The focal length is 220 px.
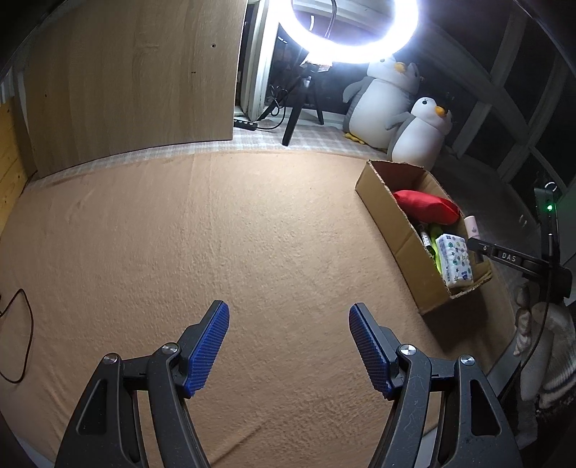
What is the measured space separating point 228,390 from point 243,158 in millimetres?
385

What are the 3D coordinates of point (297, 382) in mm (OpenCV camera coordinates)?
(8, 149, 194)

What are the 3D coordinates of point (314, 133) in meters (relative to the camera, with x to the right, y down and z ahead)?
(0.071, -0.291, 0.569)

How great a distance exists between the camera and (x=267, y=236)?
0.995 feet

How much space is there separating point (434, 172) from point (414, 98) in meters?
0.249

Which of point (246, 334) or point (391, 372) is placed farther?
point (246, 334)

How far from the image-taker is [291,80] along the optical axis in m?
0.458

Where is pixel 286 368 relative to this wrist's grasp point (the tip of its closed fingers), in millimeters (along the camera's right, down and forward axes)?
(-2, 101, 72)

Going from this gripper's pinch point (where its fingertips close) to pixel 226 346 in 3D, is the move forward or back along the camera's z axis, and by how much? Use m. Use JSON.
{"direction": "forward", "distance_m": 0.075}

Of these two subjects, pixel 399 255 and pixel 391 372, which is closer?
pixel 391 372

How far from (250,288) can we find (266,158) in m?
0.278

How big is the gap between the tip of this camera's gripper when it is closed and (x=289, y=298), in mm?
129

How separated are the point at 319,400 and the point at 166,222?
300mm

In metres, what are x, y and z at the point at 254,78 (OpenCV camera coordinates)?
(-0.089, -0.405, 0.454)

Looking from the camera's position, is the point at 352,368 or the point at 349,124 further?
the point at 349,124

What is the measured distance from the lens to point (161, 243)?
262 millimetres

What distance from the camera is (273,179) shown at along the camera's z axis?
15.17 inches

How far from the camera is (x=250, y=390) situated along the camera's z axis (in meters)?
0.181

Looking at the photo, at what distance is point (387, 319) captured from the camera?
25.5cm

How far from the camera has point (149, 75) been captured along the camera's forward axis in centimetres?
29.0

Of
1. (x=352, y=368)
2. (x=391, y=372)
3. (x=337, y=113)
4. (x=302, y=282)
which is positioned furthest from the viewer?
(x=337, y=113)

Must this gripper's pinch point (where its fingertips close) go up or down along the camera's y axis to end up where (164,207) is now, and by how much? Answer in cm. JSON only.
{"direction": "up", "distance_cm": 8.0}

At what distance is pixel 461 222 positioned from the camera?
1.101ft

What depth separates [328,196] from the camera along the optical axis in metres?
0.384

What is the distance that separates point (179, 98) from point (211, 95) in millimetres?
70

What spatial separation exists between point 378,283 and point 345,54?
1.561ft

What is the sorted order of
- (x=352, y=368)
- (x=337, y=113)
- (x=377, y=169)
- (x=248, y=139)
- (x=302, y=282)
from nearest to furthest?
(x=352, y=368) < (x=302, y=282) < (x=377, y=169) < (x=248, y=139) < (x=337, y=113)
